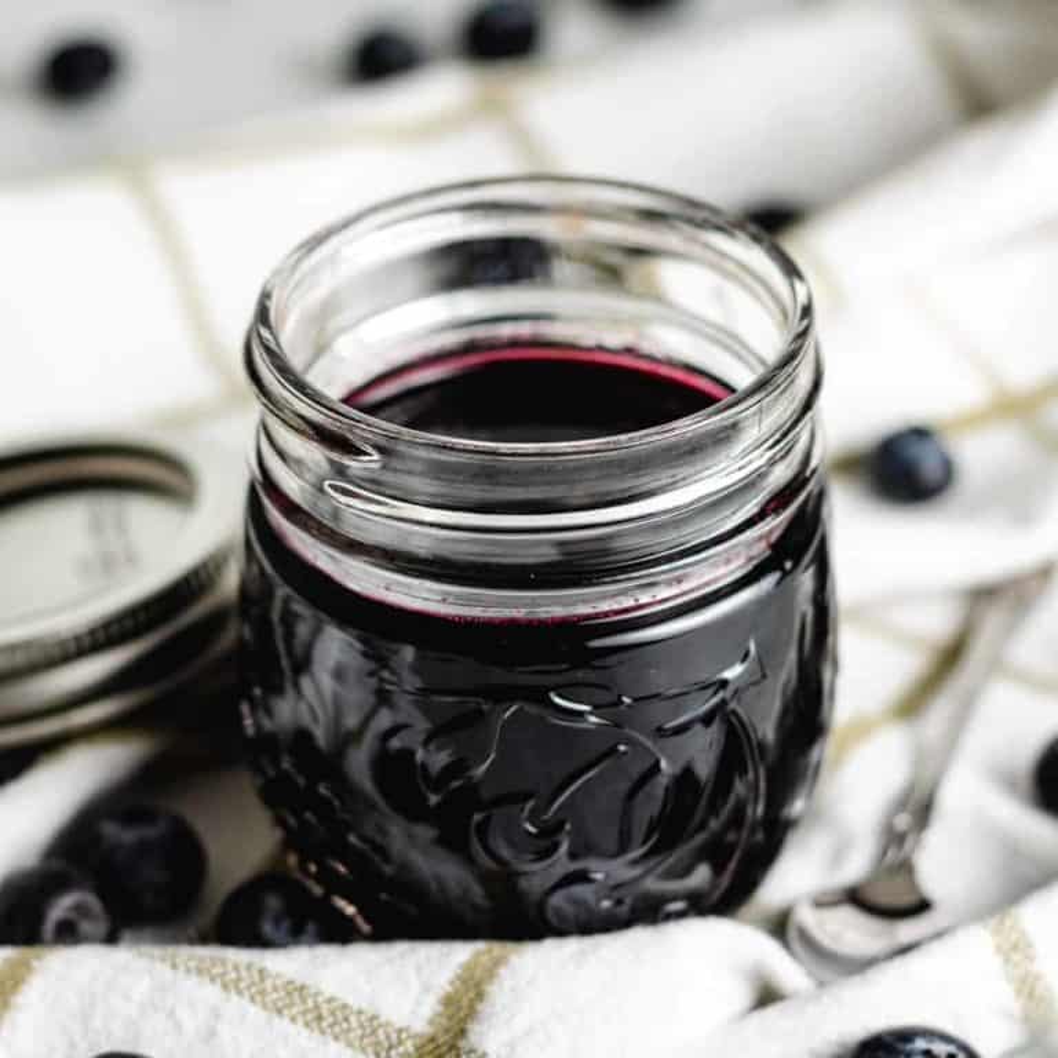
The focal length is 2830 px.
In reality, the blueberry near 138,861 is 0.6 inches wide.
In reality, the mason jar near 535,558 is 2.7 inches wide.
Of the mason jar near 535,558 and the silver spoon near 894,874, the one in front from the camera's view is the mason jar.
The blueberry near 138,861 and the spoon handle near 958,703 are 4.7 inches apart.
